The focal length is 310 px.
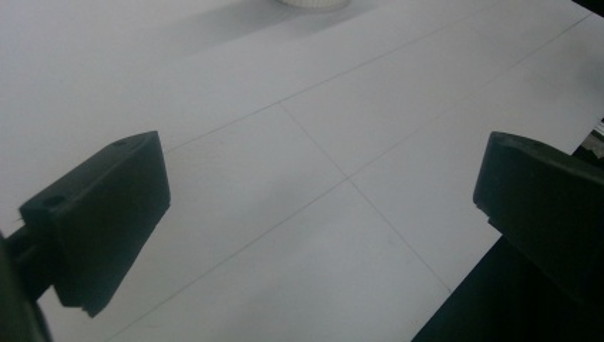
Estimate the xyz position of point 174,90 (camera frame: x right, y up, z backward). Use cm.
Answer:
(-10.8, 6.8, -26.1)

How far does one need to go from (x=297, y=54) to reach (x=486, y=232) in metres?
0.236

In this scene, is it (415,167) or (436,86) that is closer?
(415,167)

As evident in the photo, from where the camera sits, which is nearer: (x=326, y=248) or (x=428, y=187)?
(x=326, y=248)

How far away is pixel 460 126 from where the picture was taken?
30.1 cm

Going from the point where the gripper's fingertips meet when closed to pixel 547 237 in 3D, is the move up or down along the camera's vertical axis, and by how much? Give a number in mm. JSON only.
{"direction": "down", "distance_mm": 20}

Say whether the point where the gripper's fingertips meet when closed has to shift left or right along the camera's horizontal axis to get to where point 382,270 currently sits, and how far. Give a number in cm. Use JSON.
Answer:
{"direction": "right", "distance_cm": 5.0}

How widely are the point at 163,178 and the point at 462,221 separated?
0.232m

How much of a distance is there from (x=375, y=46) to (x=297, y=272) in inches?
10.47

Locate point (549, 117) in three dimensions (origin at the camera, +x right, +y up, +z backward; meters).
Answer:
(0.269, 0.059, -0.334)

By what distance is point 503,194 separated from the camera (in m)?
0.080

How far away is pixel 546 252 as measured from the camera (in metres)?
0.070

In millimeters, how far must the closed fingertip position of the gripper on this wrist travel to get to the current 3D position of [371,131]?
180

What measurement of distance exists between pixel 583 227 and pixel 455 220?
0.192 metres

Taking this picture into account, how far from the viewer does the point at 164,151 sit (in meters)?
0.228

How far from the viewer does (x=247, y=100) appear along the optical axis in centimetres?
27.0

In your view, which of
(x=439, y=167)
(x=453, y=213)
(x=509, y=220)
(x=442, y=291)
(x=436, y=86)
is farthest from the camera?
(x=436, y=86)

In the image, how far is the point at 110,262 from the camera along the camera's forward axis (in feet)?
0.211

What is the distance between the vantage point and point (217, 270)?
0.626ft

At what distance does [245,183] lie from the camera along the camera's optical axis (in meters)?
0.227

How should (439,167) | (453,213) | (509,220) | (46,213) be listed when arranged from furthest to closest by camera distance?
(439,167), (453,213), (509,220), (46,213)

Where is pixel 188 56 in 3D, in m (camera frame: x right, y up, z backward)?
(-0.105, 0.107, -0.286)

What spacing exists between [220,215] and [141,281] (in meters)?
0.059

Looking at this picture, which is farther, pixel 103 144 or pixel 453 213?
pixel 453 213

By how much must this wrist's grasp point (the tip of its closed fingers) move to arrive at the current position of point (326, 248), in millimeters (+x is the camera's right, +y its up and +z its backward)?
(12, -57, -104)

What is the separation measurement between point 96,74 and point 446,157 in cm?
30.9

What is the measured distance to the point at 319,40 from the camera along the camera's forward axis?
33.3cm
